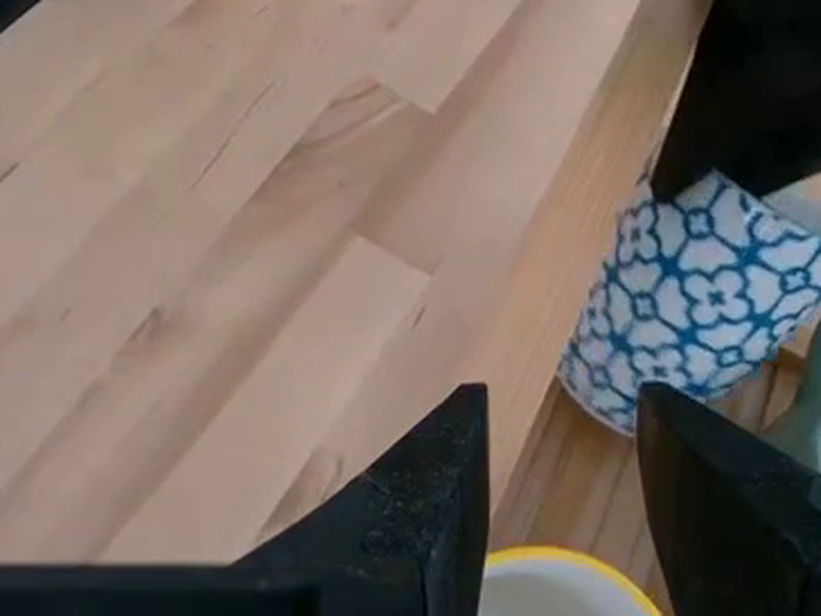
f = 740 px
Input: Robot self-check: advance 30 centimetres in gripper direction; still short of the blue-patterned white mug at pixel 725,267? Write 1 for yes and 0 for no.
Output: 0
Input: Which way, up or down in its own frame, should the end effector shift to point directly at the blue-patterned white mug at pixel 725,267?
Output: Go down.
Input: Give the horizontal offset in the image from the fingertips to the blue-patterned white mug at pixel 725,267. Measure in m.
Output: I'd say 0.064 metres right.
